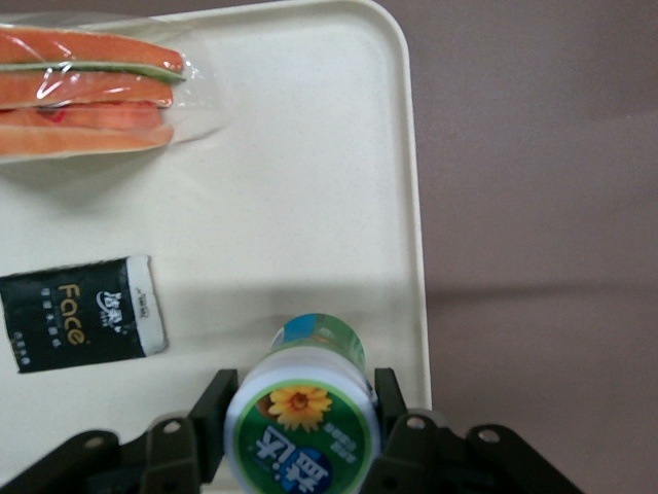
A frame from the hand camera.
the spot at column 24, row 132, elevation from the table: 7 cm
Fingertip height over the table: 7 cm
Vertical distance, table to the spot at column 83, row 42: 6 cm
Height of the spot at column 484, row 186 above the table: 0 cm
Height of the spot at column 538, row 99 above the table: 0 cm
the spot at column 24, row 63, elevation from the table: 8 cm
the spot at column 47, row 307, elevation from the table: 3 cm
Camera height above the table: 22 cm
